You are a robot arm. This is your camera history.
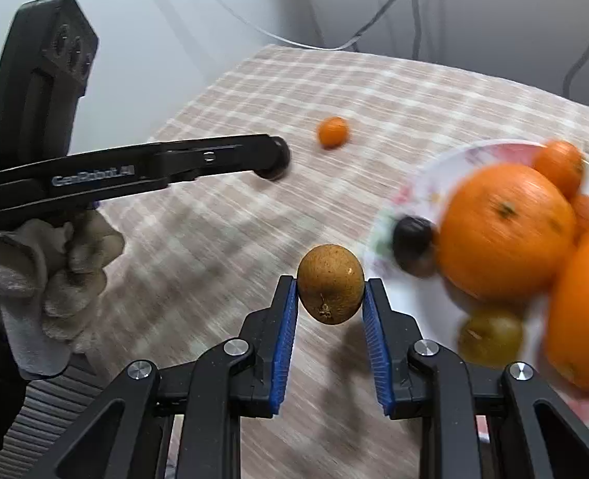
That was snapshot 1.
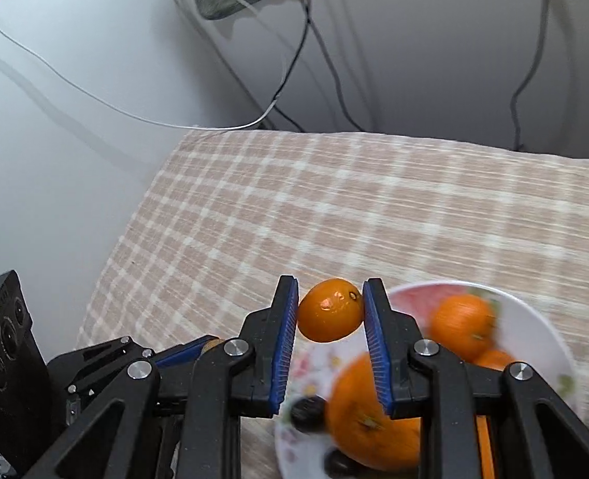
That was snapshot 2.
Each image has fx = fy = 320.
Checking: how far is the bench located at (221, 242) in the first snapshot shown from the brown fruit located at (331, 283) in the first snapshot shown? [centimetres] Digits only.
15.2
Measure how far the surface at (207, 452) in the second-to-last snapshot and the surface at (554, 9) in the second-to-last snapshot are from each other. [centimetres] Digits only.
49.6
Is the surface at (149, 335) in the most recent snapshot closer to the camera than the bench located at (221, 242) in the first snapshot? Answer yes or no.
no
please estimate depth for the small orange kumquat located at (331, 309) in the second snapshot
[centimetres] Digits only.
11.7
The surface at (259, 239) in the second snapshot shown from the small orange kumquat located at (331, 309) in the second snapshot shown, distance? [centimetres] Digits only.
18.7
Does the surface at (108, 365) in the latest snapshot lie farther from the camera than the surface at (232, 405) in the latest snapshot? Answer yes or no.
yes
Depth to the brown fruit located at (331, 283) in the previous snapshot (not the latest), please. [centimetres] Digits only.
11.1
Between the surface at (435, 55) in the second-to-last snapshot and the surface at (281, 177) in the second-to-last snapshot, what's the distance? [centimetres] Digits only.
36.9
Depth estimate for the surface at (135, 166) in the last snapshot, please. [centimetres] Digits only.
43.9
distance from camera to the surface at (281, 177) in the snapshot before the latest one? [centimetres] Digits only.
26.7
